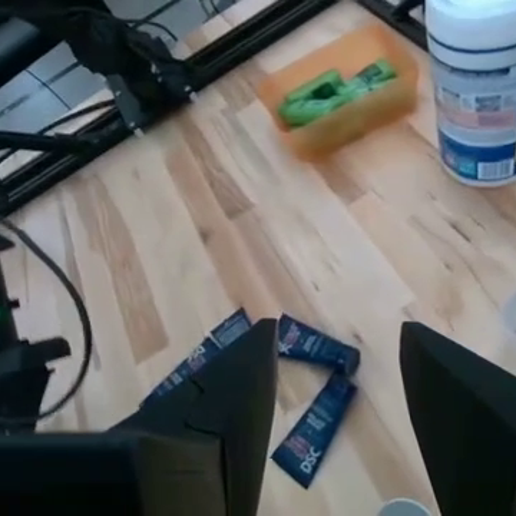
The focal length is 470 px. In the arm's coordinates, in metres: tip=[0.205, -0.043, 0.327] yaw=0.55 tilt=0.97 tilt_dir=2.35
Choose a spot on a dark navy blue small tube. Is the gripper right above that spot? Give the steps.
Dark navy blue small tube: at (300, 453)
Spot straight below the gripper: (438, 496)
Error right in the image ≈ -0.118 m
Error up in the image ≈ 0.039 m
Image right, in the arm's axes = (cos(yaw), sin(yaw)) = (cos(0.55), sin(0.55)) = (0.853, 0.523)
Image up, in the arm's axes = (-sin(yaw), cos(yaw)) = (-0.523, 0.853)
Move = error right × image right + error up × image up = -0.118 × (0.853, 0.523) + 0.039 × (-0.523, 0.853) = (-0.121, -0.028) m
Goal = tip + move = (0.205, -0.043) + (-0.121, -0.028) = (0.084, -0.071) m
Length of the move = √((-0.121)² + (-0.028)²) = 0.124 m
Lined up (within 0.02 m)? 0.124 ≥ 0.02, so no
